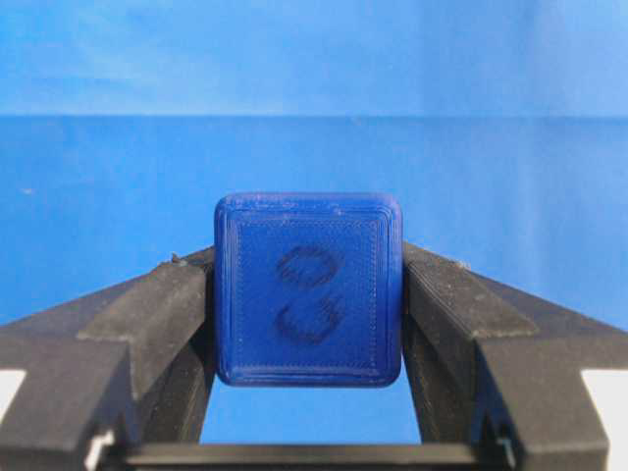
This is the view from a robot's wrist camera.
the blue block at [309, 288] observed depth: 5.0 inches.
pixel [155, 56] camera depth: 12.2 inches.
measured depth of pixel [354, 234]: 4.9 inches.
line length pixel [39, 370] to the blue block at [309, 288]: 2.1 inches.
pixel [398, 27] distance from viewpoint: 12.2 inches.
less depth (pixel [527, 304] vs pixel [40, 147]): Pixel [527, 304].
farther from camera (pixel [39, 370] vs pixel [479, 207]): Pixel [479, 207].
